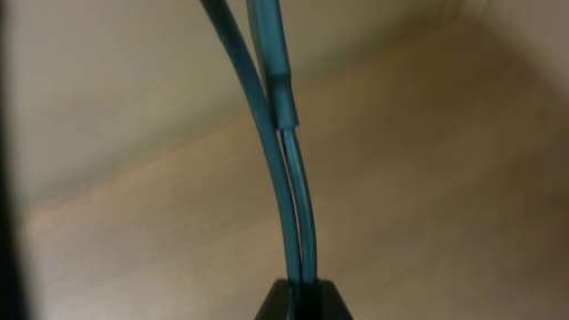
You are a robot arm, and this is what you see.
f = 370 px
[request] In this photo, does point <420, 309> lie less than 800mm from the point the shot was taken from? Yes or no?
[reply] Yes
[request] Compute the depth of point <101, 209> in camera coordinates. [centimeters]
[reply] Point <101, 209> sits about 39.3cm away.
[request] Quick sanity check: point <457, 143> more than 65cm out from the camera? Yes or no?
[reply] No
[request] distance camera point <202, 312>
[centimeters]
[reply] Estimated at 33.3cm.
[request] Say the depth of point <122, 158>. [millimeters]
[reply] That's 418mm.
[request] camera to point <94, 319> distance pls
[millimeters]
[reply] That's 343mm.
